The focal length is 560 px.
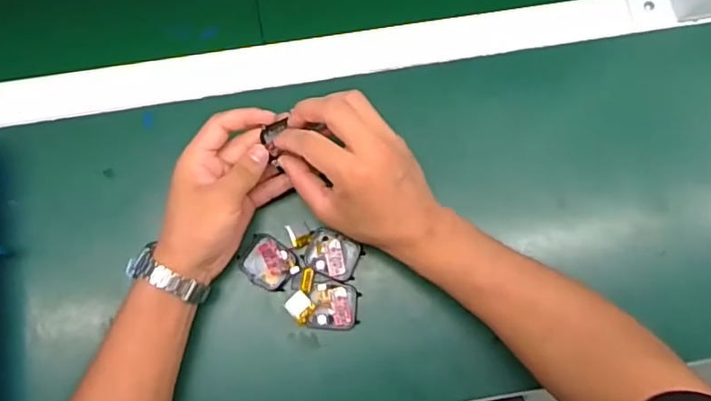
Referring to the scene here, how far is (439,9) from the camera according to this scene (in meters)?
0.574

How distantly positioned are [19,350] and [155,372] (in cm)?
13.9

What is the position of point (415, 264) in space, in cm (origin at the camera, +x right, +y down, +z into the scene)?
(4.5, 4.9, 42.2)

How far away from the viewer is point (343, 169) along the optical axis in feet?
1.246

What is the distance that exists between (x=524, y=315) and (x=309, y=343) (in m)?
0.174

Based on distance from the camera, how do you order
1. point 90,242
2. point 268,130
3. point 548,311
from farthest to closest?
point 90,242
point 268,130
point 548,311

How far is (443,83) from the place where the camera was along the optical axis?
1.714 feet

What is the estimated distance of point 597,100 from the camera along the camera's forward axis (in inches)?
20.12

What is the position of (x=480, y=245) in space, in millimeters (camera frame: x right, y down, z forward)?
(92, 33, 411)

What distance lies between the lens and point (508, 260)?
408 mm

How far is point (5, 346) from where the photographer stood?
1.507 feet

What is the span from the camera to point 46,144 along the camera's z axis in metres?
0.481

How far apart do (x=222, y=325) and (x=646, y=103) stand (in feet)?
1.368

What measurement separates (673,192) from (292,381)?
0.366 metres

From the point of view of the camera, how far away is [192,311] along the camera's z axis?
1.427ft

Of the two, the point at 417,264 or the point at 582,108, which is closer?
the point at 417,264

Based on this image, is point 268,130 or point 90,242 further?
point 90,242

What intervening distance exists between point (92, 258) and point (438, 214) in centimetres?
30.0

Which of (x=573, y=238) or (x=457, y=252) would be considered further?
(x=573, y=238)

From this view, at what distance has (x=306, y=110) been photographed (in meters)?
0.402

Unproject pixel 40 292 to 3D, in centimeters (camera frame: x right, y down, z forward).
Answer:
(-26.5, 7.8, 46.6)

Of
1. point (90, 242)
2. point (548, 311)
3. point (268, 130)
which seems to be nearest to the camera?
point (548, 311)

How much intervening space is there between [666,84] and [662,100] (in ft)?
0.050
